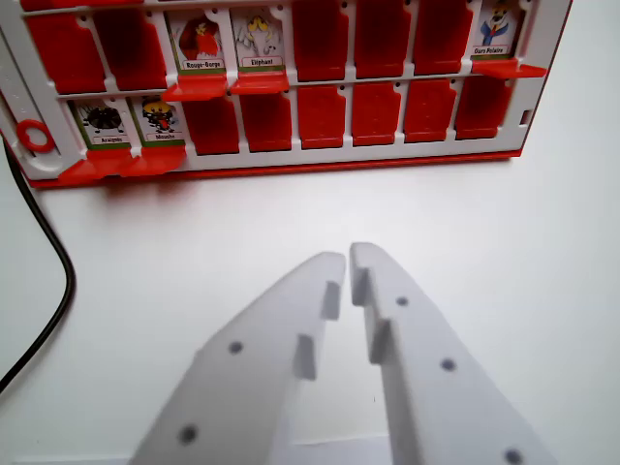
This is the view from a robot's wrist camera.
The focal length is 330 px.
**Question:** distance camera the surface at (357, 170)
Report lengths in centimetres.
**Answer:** approximately 21.9 centimetres

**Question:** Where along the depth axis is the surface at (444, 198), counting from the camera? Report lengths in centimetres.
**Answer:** approximately 21.6 centimetres

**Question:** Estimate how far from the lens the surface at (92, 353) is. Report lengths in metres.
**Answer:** approximately 0.193 metres

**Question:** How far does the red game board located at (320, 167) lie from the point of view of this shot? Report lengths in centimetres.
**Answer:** approximately 21.1 centimetres

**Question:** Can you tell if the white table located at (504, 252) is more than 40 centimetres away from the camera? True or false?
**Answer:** false

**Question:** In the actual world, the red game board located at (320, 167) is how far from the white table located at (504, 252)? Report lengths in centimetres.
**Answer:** approximately 12.6 centimetres

